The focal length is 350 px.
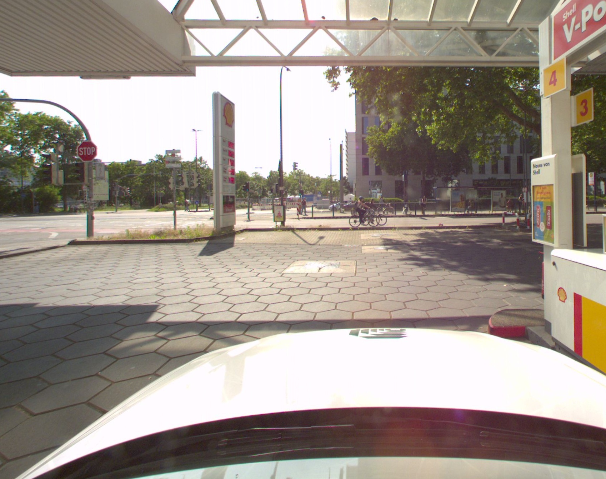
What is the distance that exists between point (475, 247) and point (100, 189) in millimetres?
73434

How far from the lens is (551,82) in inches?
109

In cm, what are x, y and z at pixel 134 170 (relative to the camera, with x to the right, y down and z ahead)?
(-3733, -1604, 8734)

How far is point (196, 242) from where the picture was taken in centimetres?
1331

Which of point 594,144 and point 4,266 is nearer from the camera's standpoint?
point 4,266

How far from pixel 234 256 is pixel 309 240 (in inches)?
153

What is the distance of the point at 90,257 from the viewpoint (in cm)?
1112

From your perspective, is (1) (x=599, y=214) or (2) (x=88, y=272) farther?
(2) (x=88, y=272)

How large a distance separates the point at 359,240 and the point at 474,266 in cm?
581

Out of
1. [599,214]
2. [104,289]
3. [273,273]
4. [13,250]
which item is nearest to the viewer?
[599,214]

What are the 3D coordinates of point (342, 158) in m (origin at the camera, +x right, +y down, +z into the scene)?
(3.94, -7.85, 33.37)

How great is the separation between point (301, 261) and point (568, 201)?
250 inches

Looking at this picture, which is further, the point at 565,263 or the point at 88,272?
the point at 88,272

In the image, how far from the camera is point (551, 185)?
3.01 metres

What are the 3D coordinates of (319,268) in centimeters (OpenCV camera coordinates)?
(42, 62, 793)

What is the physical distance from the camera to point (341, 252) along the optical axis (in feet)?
33.6

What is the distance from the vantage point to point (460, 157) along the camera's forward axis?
52152 mm

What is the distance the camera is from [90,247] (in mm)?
13354

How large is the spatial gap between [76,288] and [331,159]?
49628 mm

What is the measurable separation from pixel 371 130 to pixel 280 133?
120 ft

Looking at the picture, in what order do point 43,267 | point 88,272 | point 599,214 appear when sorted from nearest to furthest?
point 599,214 → point 88,272 → point 43,267

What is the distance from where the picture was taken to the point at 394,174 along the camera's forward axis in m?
51.4

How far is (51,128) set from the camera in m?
58.5
